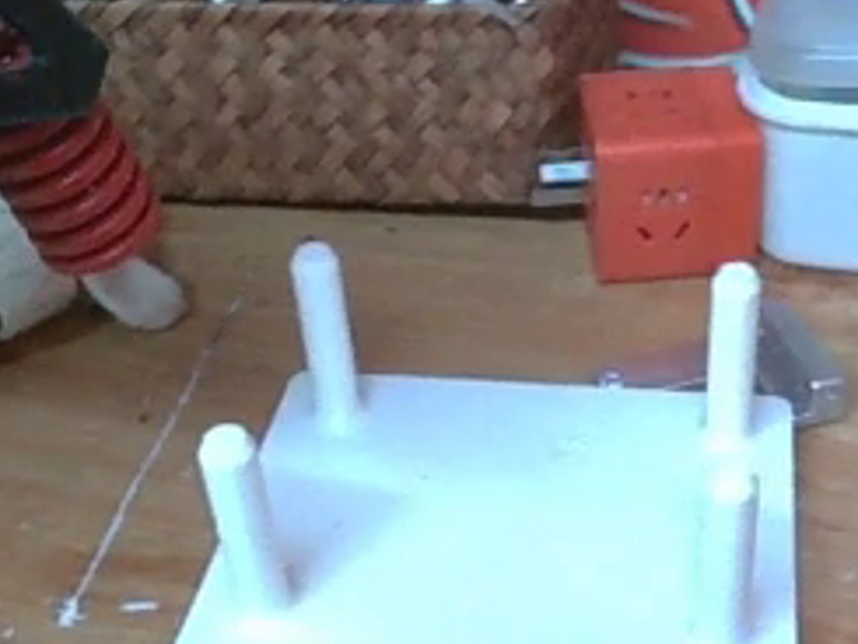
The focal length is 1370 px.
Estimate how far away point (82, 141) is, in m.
0.28
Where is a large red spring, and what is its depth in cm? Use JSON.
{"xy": [75, 183], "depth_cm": 28.4}
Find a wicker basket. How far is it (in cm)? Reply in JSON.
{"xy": [278, 103], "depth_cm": 50.6}
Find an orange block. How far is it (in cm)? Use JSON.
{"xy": [674, 138], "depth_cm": 47.1}
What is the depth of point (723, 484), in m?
0.31
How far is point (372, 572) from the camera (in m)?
0.37
